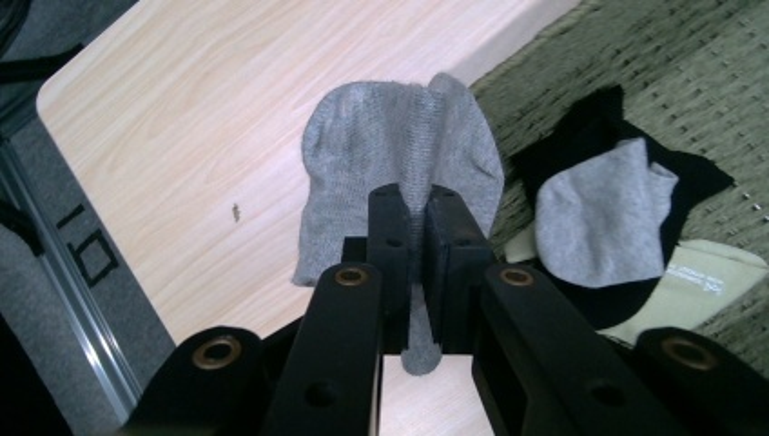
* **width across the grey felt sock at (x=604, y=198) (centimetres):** 9
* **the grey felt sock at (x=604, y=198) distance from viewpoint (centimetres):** 23
